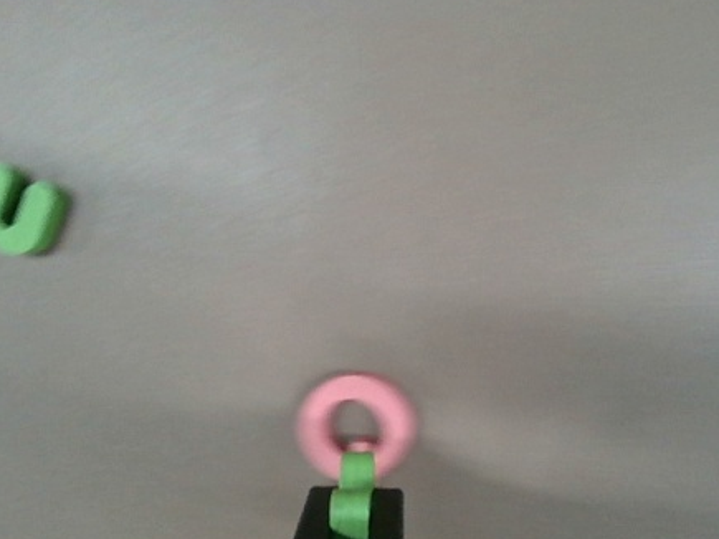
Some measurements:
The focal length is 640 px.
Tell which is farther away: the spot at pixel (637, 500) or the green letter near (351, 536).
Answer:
the spot at pixel (637, 500)
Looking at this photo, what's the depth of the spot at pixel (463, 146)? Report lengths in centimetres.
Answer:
approximately 19.1 cm
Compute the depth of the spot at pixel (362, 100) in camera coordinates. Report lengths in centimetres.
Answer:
approximately 19.4 cm
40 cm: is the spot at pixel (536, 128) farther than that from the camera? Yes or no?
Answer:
no
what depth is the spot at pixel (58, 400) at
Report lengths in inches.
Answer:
approximately 8.1 in
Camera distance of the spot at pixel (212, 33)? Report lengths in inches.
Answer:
approximately 7.8 in
